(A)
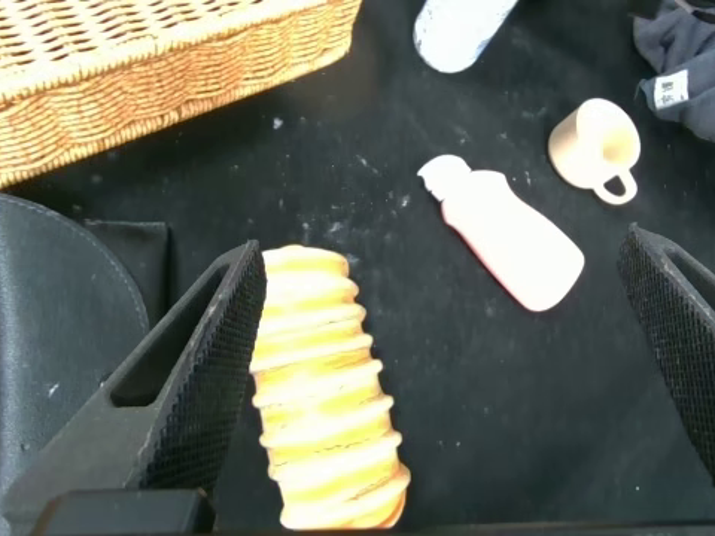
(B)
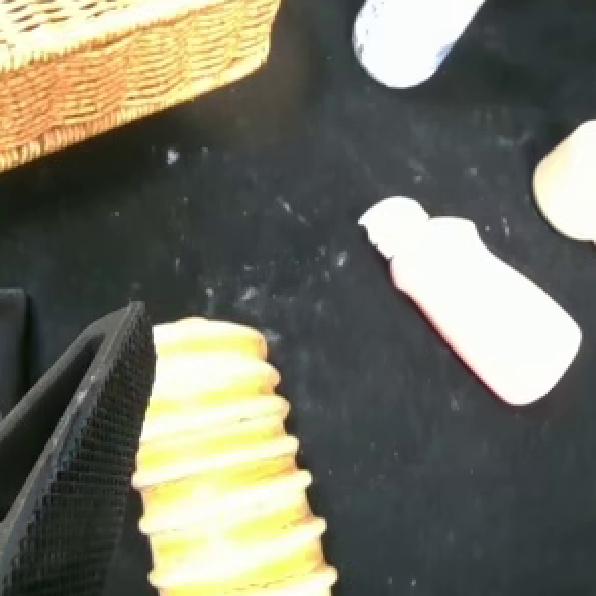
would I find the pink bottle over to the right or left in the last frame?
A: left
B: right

B

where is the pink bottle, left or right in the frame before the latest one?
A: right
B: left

A

